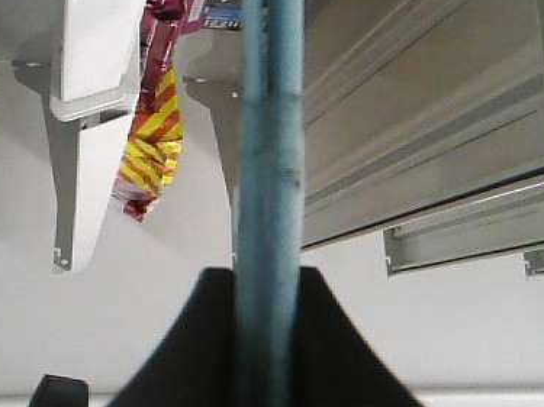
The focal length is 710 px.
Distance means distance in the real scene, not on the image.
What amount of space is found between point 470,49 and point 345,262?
840 mm

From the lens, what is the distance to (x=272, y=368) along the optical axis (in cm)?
10.0

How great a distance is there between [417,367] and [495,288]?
9.04 inches

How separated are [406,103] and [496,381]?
38.15 inches

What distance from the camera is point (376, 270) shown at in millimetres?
1386

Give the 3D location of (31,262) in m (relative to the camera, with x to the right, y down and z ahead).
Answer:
(-0.432, 0.106, 1.298)

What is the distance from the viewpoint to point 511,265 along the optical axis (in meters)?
1.49

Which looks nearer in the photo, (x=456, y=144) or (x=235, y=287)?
(x=235, y=287)

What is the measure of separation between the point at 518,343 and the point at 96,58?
136.0cm

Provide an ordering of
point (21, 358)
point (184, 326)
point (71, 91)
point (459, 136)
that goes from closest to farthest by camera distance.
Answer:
point (184, 326), point (71, 91), point (459, 136), point (21, 358)

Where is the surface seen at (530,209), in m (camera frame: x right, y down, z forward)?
(0.351, 0.007, 0.985)

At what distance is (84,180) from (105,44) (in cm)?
18.5

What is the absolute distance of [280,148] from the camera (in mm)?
100

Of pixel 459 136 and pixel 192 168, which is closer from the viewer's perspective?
pixel 459 136

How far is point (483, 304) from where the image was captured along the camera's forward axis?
4.786ft

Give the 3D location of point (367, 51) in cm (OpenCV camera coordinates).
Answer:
(10.0, -15.9, 73.8)

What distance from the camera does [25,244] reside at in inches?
51.15

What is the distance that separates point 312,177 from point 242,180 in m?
0.85

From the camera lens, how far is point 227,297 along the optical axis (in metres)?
0.10

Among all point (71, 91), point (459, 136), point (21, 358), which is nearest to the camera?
point (71, 91)

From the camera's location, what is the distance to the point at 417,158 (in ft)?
2.16

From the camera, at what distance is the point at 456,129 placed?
0.58m

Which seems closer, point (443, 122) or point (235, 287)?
point (235, 287)
